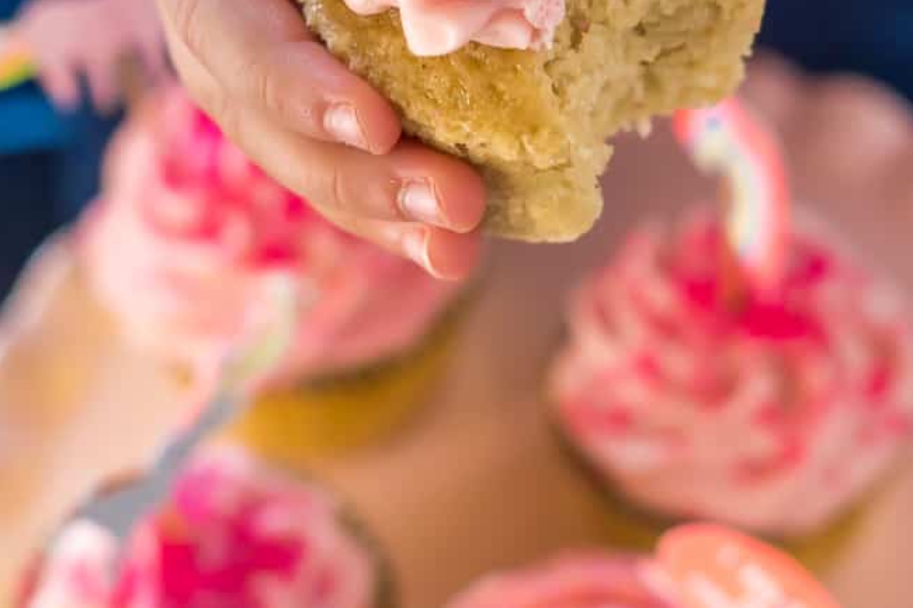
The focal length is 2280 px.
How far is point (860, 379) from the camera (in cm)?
41.5
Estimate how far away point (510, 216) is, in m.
0.305
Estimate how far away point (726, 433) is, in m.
0.407
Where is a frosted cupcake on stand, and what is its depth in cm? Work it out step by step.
Pixel: (739, 362)
Edge pixels: (684, 117), (794, 549)
Apparent span = sqrt((794 - 684)^2 + (549 - 117)^2) = 446 px
Physical span: about 8.1 cm
Distance = focal length * physical span / apparent span = 2280 * 8.1 / 446 = 41.4 cm
